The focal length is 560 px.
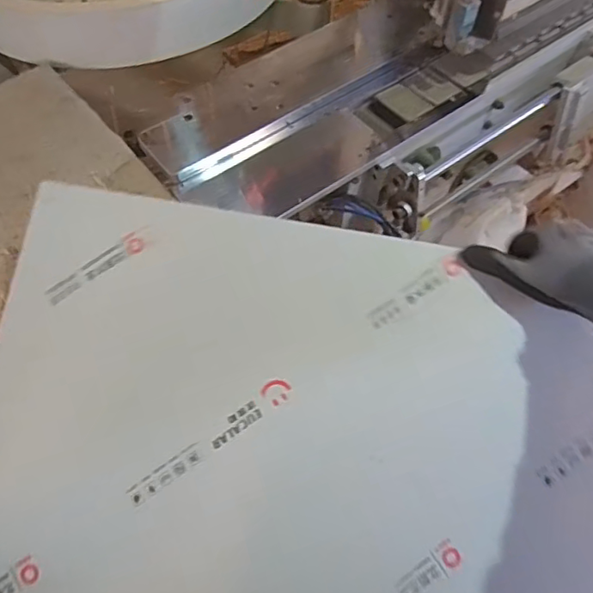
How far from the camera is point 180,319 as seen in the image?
552 millimetres

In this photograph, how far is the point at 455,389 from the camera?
21.79 inches

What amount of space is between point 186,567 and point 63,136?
2.001ft

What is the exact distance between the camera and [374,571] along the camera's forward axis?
52.6 cm

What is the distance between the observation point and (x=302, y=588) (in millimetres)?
531

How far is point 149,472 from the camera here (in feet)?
1.746

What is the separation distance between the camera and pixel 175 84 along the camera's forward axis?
2.052 metres

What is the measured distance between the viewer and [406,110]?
855 mm

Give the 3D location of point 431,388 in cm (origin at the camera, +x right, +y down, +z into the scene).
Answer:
(12.9, 8.7, 55.2)

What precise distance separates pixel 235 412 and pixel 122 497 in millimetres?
129

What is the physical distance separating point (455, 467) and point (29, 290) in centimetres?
44.4

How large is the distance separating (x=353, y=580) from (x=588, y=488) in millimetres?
231

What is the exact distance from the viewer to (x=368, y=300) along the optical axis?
0.557 m

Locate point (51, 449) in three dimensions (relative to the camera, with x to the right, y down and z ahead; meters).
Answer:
(-0.233, 0.144, 0.531)

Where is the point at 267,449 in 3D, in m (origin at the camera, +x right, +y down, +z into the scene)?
(-0.028, 0.143, 0.541)

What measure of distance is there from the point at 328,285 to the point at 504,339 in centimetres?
17.7

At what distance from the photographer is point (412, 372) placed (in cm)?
55.4

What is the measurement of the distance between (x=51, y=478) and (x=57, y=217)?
0.255 meters
